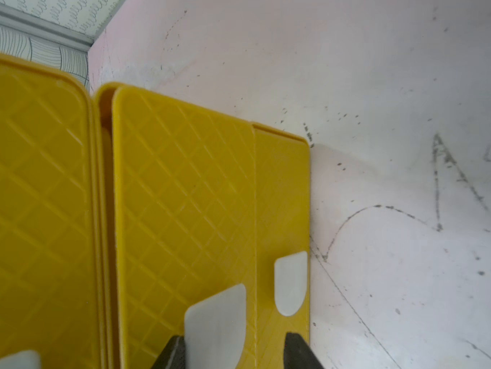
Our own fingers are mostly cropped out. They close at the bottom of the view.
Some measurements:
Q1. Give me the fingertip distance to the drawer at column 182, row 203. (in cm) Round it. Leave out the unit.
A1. 6

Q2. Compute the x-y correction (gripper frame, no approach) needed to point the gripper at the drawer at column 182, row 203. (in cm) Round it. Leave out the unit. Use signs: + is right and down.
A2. (-2, -5)

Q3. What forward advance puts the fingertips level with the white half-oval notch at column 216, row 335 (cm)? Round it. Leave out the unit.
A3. 1

